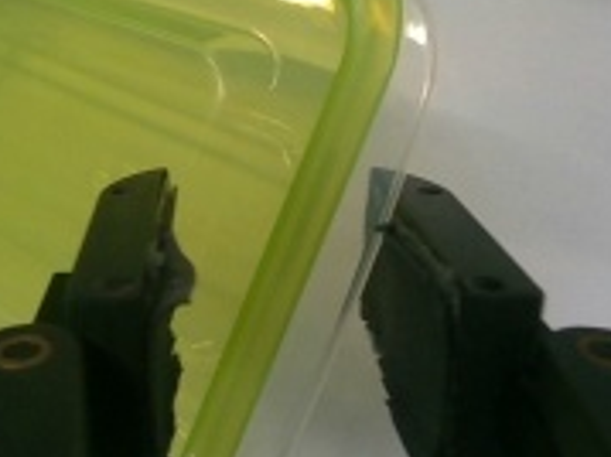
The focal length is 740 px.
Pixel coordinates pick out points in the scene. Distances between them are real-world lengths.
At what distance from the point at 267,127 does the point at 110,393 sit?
7.9 cm

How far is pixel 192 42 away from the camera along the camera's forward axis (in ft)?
0.486

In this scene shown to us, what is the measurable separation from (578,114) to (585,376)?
0.082 m

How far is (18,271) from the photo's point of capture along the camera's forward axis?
0.552ft

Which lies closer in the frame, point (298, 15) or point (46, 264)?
point (298, 15)

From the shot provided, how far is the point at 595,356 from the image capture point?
0.074 m

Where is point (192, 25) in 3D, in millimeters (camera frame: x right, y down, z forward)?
(-23, -41, 147)

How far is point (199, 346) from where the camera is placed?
146 millimetres

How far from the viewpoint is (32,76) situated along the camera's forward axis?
16.5cm

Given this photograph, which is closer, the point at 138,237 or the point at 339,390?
the point at 138,237

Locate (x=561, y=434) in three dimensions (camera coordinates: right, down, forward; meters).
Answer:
(0.022, 0.018, 0.068)

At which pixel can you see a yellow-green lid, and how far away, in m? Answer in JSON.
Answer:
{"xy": [49, 69], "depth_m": 0.163}

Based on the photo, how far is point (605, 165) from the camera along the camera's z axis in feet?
0.453

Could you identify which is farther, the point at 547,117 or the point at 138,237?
the point at 547,117

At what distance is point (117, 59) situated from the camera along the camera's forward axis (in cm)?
15.7

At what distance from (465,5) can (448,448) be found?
98 mm

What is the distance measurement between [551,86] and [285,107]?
0.049 m

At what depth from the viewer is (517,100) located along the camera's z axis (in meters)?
0.144
